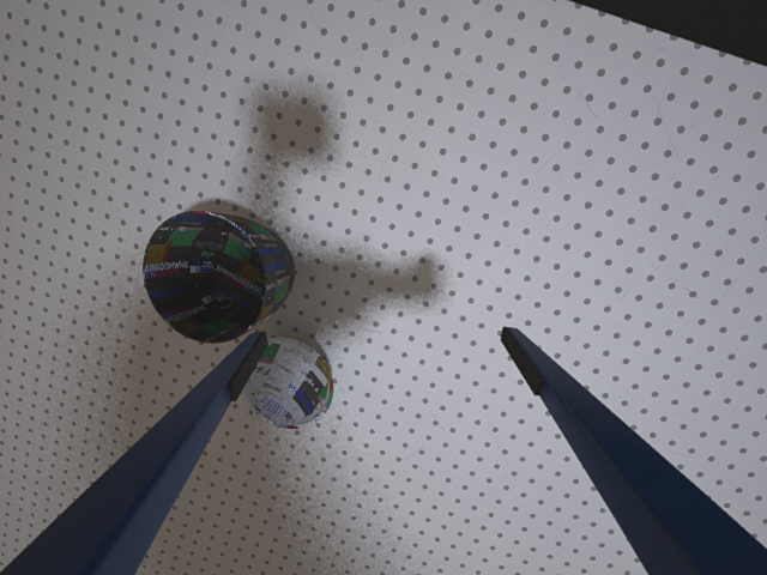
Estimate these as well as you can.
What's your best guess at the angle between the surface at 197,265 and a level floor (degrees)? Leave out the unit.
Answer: 79
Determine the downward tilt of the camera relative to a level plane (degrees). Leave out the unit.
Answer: 78
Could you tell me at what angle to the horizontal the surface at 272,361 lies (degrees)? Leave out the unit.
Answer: 33
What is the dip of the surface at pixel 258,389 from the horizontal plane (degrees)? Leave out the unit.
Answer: 43
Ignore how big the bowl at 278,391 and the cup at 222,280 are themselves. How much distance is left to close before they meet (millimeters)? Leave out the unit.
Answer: 16
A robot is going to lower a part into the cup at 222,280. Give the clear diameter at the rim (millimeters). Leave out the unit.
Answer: 83
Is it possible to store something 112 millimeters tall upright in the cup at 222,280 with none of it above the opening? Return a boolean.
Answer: false
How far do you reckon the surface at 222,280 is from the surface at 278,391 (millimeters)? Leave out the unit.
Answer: 107
